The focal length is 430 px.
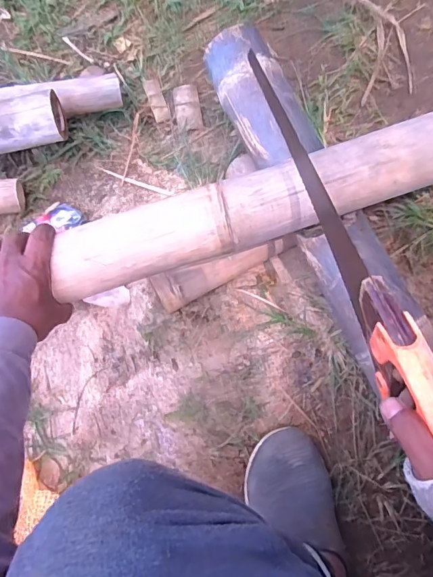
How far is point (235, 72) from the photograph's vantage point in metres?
0.609

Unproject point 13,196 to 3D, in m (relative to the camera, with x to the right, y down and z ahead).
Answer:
(-0.346, -0.157, 0.735)

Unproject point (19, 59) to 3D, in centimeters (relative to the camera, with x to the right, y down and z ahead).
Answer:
(-38.6, -45.0, 84.7)

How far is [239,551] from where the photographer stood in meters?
0.261

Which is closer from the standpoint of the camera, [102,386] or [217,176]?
[102,386]

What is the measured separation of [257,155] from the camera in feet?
1.996

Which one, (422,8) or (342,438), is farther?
(422,8)

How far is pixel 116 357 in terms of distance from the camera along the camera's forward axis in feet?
2.146

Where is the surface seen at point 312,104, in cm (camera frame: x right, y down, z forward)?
(17.9, -34.2, 79.8)

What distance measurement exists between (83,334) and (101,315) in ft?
0.132

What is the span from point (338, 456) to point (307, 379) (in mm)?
109

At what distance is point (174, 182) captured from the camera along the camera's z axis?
30.72 inches

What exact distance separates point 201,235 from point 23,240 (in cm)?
20.2

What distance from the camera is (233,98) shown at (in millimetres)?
618

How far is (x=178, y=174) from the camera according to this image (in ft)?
2.541

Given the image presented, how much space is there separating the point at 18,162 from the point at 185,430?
23.05 inches

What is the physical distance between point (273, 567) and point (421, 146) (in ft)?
1.504

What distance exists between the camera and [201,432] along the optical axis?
0.605m

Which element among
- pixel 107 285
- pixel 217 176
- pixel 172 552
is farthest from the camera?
pixel 217 176

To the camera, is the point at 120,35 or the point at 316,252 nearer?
the point at 316,252

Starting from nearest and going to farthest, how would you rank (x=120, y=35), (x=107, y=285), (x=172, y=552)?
(x=172, y=552)
(x=107, y=285)
(x=120, y=35)

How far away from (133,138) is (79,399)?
1.584 feet

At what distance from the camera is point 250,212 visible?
1.615 feet
